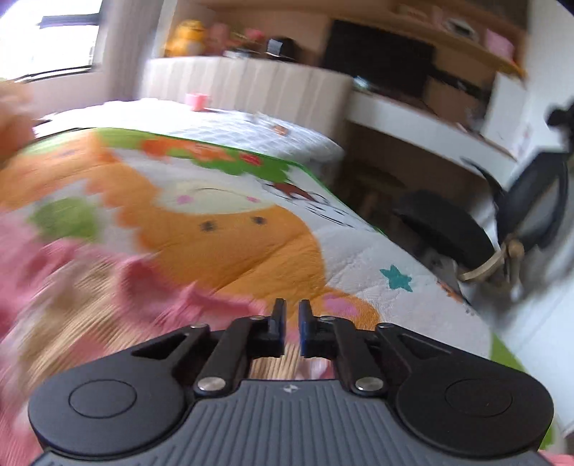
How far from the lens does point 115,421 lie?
0.035 m

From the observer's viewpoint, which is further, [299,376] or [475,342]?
[475,342]

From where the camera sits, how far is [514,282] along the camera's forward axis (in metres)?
0.613

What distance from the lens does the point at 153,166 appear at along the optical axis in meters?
0.333

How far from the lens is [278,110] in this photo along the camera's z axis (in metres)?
1.199

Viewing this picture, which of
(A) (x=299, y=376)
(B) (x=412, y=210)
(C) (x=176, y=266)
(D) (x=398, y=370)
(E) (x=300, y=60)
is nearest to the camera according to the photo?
(D) (x=398, y=370)

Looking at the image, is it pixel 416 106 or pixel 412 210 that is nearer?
pixel 412 210

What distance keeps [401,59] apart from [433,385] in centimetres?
168.6

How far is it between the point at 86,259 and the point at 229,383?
0.715 feet

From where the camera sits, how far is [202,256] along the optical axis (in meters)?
0.248

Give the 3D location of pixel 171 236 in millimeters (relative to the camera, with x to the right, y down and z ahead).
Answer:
(-118, -8, 249)

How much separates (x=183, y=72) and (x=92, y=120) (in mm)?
778

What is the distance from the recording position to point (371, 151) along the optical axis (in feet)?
4.977

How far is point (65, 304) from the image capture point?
149 millimetres

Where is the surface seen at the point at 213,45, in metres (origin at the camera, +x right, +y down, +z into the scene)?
(-0.560, -1.462, 1.505)

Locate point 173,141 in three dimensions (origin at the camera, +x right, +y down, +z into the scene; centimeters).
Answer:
(-25.2, -22.3, 51.1)

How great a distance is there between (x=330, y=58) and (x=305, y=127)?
0.593m

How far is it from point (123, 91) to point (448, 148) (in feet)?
8.513

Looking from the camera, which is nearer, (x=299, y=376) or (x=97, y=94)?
(x=299, y=376)

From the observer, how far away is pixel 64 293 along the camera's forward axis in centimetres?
15.5

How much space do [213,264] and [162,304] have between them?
0.070 metres

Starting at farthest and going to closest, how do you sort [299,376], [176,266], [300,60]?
[300,60]
[176,266]
[299,376]

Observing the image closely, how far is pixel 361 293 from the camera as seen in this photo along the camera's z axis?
0.877 ft
